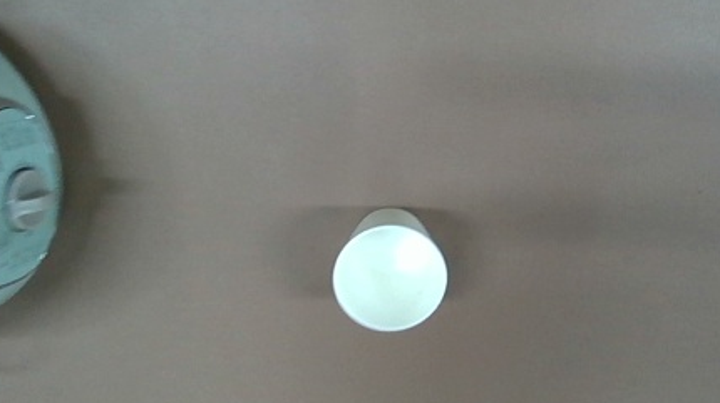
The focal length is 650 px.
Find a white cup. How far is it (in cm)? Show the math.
Position in the image: (390, 273)
Edges: (348, 316), (427, 236)
Size in pixels = sqrt((427 - 348)^2 + (316 - 236)^2) = 112 px
Actual size: about 7.7 cm
Depth = focal length * actual size / size in pixels = 650 * 7.7 / 112 = 44.7 cm
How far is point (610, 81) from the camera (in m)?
0.502
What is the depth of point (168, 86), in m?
0.479
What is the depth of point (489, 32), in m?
0.485
